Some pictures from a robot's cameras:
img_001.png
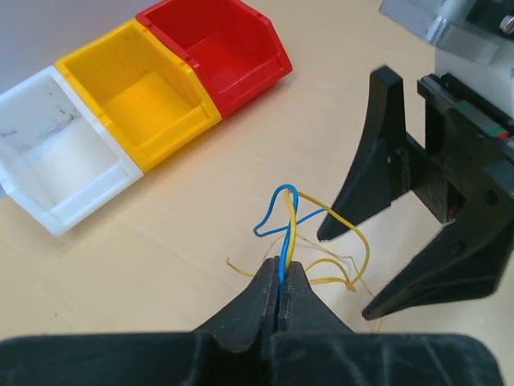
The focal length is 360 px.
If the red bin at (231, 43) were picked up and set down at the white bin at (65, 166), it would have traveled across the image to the left.
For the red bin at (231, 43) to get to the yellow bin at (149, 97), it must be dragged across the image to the left.
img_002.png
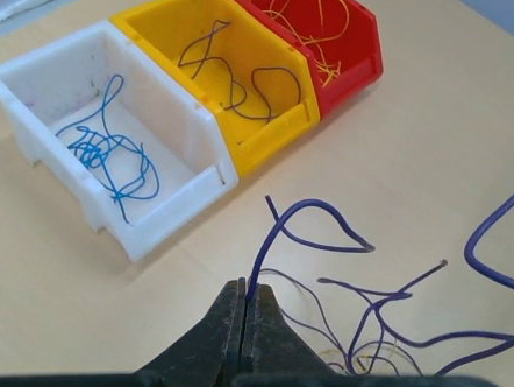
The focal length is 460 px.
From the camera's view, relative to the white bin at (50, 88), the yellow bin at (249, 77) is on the right.
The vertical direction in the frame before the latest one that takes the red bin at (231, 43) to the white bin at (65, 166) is down.
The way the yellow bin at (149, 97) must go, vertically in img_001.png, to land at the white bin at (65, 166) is down.
